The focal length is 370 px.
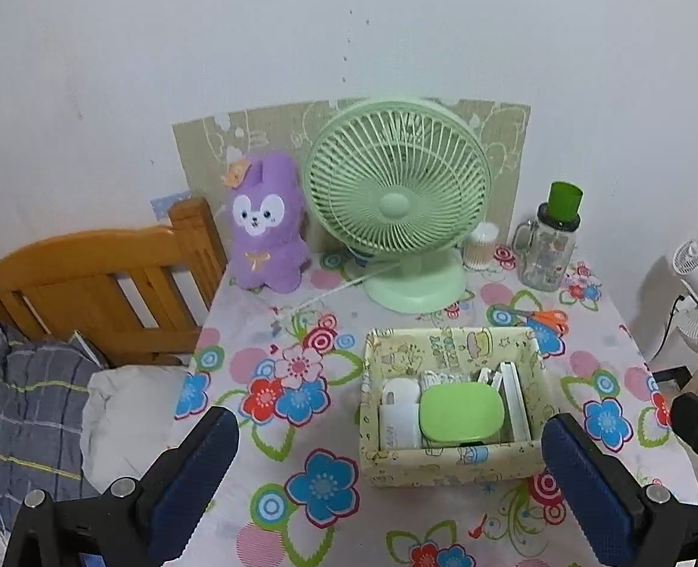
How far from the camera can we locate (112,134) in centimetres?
52.8

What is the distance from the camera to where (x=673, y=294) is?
753mm

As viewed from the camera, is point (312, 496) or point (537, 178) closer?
point (312, 496)

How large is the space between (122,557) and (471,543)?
373 mm

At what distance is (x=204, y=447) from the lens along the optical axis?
0.088 m

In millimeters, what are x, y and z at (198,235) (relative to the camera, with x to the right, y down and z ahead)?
(-277, -90, 628)

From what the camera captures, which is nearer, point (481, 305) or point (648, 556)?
point (648, 556)

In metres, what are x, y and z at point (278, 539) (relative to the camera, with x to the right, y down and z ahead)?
(-0.084, 0.273, 0.320)

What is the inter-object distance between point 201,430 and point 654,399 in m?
0.576

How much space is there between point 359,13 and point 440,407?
0.536 m

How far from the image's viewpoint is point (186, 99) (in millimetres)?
505

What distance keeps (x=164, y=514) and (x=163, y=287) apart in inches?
29.74

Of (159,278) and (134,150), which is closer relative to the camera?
(134,150)

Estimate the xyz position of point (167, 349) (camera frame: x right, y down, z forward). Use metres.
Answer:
(-0.464, 0.160, 0.840)

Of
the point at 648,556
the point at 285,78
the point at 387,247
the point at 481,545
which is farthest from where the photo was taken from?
the point at 285,78

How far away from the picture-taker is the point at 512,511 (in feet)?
1.031

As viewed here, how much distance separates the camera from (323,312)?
22.70 inches

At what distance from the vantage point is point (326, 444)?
1.336 ft

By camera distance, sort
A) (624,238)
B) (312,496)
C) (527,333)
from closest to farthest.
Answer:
1. (312,496)
2. (527,333)
3. (624,238)

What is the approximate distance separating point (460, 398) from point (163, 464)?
0.349 metres

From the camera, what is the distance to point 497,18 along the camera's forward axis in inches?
16.11

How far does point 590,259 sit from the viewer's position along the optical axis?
69.7 cm

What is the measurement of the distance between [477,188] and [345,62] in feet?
0.944
